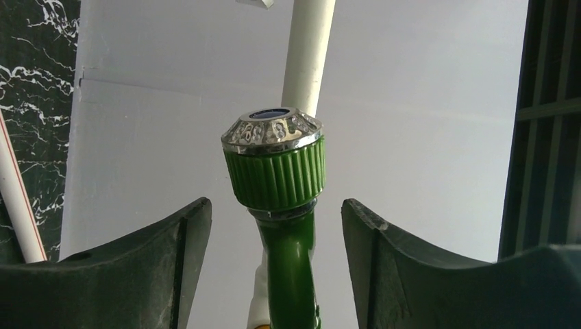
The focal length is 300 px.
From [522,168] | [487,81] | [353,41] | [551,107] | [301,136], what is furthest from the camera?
[522,168]

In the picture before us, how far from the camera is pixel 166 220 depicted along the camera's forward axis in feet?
0.358

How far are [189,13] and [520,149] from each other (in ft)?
6.755

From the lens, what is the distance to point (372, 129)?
660 mm

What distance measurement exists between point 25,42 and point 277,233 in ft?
1.801

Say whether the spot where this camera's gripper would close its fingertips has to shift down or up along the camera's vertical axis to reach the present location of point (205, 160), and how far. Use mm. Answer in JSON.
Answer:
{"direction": "up", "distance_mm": 33}

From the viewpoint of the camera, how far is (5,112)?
41.4cm

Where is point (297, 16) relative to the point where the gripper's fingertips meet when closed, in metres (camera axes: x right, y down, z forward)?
(0.012, -0.107, 0.027)

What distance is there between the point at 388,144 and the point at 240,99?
340 millimetres

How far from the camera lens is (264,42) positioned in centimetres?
62.5

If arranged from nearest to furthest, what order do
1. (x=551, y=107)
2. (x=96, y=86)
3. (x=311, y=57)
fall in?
(x=311, y=57) → (x=96, y=86) → (x=551, y=107)

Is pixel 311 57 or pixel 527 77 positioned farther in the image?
pixel 527 77

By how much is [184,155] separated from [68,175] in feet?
0.722

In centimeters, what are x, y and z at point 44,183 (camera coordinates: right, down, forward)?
(-42.2, 2.7, 50.2)

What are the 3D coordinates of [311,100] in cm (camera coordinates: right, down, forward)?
(1.4, -4.5, 19.8)

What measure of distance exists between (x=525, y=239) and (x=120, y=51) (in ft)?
7.214

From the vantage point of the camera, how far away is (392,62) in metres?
0.658

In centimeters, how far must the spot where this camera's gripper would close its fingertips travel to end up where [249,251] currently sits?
52.5

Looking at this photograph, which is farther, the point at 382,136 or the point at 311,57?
the point at 382,136

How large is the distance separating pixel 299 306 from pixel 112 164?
23.74 inches

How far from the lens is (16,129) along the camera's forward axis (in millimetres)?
433

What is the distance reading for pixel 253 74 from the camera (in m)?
0.624

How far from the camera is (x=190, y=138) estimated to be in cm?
61.0

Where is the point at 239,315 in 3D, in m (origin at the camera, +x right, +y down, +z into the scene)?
(-0.113, 0.324, 0.647)

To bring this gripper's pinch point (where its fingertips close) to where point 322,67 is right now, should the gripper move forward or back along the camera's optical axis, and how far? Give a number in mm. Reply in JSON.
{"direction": "forward", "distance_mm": 43}

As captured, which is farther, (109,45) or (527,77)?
(527,77)

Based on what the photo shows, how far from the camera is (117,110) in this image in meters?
0.586
